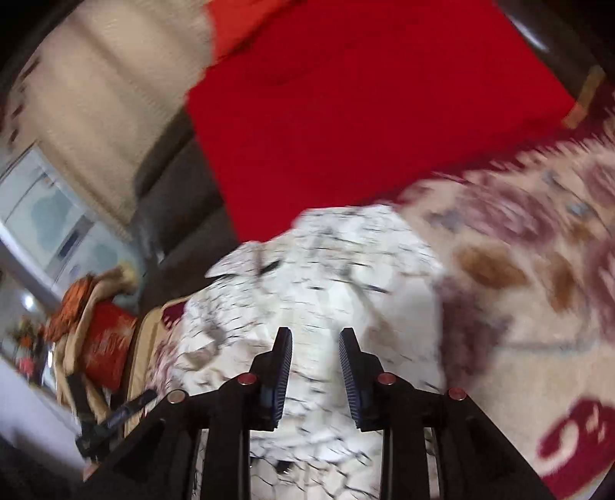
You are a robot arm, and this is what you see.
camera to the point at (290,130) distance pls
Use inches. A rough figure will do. 15 in.
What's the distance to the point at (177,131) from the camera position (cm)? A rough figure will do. 53 cm.
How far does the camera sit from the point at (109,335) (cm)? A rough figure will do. 57 cm.
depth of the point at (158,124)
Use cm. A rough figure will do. 58 cm.
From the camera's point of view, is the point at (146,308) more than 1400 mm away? No.
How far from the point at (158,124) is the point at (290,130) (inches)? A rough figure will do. 22 in.
